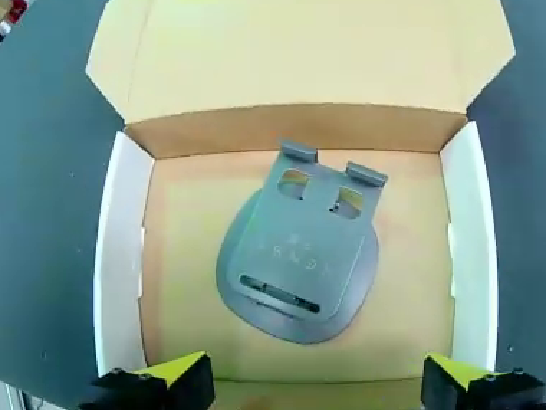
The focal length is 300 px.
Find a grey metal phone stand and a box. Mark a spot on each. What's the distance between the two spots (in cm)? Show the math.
Grey metal phone stand: pixel (295, 258), depth ~ 14.5 cm
Box: pixel (118, 258), depth ~ 14.3 cm
Offset in the image plane ~ 10.0 cm
Depth offset = 14.5 - 14.3 = 0.2 cm
Distance = sqrt(offset in the image plane**2 + depth offset**2) = sqrt(10.0**2 + 0.2**2) = 10.0 cm
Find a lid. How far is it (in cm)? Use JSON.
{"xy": [303, 41], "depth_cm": 13.1}
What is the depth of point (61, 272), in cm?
16.5
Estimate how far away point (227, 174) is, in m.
0.17
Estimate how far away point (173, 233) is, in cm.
16.5
